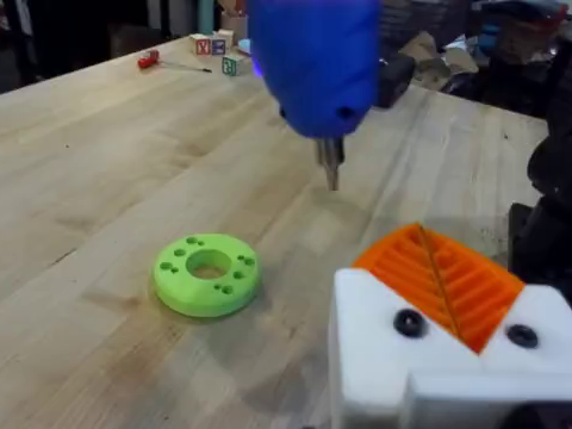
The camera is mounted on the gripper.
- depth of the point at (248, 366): 13 in
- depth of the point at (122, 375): 12 in
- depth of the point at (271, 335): 14 in
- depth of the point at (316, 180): 22 in
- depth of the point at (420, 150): 26 in
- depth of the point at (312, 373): 13 in
